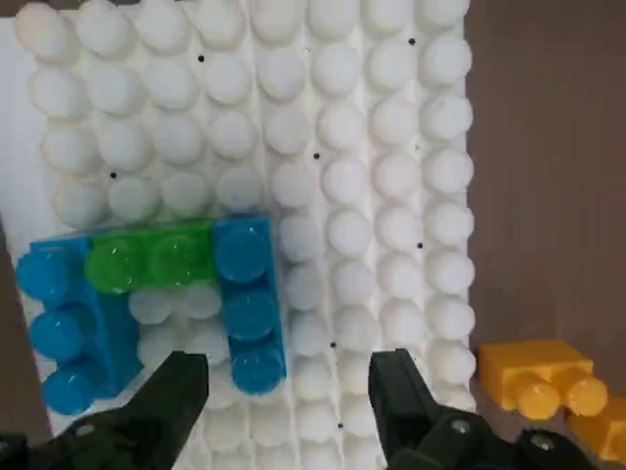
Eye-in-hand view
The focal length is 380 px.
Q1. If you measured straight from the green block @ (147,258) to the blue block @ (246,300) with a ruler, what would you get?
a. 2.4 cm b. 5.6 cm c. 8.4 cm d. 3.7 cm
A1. b

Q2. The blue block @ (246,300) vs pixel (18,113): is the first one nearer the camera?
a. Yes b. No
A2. a

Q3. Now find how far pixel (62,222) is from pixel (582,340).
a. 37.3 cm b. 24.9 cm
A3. a

